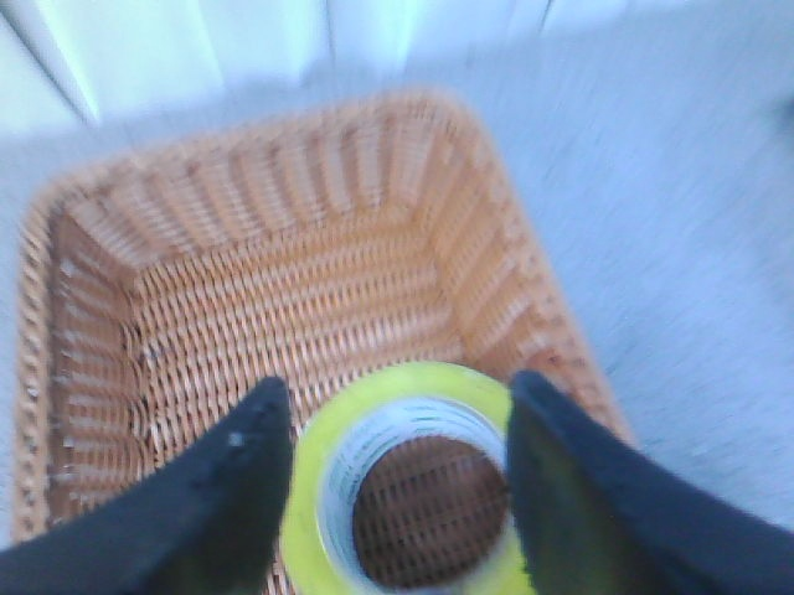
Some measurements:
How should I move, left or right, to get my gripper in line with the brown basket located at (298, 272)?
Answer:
left
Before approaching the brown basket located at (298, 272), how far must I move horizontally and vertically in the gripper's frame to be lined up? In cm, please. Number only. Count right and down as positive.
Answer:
[-5.3, 5.0]
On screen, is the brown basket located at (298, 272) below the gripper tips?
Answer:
no
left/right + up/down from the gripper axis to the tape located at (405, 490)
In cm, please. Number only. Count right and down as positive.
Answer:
[0.6, 12.4]
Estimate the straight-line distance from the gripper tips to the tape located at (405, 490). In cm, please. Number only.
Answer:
18.4
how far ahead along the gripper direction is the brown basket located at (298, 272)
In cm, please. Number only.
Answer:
23.0
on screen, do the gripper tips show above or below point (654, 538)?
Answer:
above
